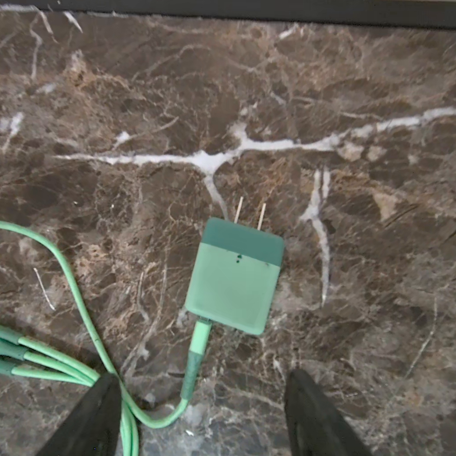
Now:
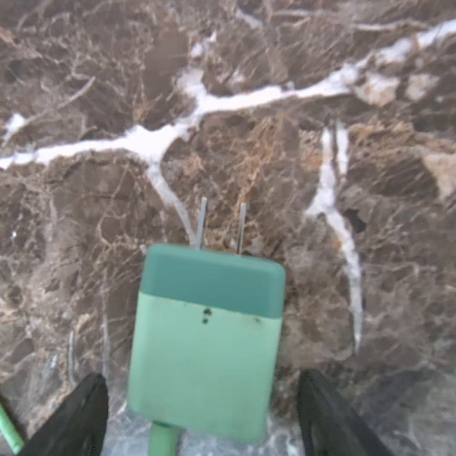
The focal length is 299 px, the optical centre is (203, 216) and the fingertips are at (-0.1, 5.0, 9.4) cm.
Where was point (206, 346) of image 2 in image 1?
[236, 276]
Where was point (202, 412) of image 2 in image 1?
[230, 311]
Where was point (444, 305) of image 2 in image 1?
[377, 284]
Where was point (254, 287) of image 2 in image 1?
[267, 246]
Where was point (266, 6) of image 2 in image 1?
[289, 92]
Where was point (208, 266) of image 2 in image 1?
[242, 232]
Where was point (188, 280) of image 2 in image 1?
[230, 238]
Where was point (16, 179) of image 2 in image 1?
[118, 172]
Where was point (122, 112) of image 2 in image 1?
[193, 141]
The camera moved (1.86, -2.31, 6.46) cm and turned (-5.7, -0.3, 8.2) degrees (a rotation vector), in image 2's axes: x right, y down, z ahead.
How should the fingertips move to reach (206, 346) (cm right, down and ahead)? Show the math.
Match in image 1: (236, 276)
Lens distortion: small
With the camera's turn undone = (236, 276) rotated by (5.7, 0.3, -8.2) degrees = (243, 240)
Shift in y = 240 − 346 = -106 px
Pixels from centre = 240 − 216 = 24 px
Depth = (focal length × move down − pixels from centre × move ahead) / shift = (299 × (-2.31) − 24 × 6.46) / (-106) = (-690.69 − 155.04) / (-106) = -845.73 / (-106) = 8.0 cm
Right of the camera ≈ 0.1 cm
Down from the camera ≈ 3.3 cm
Offset = (right, down, depth) − fingertips = (0.1, 3.3, 8.0) − (-0.1, 5.0, 9.4) = (0.2, -1.7, -1.4) cm
Would closing now pinch that exact spot? no
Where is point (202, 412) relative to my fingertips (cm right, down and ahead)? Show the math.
Match in image 1: (230, 311)
Lens distortion: small
With the camera's turn undone = (230, 311) rotated by (5.7, 0.3, -8.2) degrees = (242, 275)
Shift in y = 275 − 412 = -137 px
Pixels from centre = 275 − 216 = 59 px
Depth = (focal length × move down − pixels from centre × move ahead) / shift = (299 × (-2.31) − 59 × 6.46) / (-137) = (-690.69 − 381.14) / (-137) = -1071.83 / (-137) = 7.8 cm
Right of the camera ≈ 0.0 cm
Down from the camera ≈ 4.8 cm
Offset = (right, down, depth) − fingertips = (0.0, 4.8, 7.8) − (-0.1, 5.0, 9.4) = (0.1, -0.2, -1.6) cm
Would closing now pinch that exact spot? yes
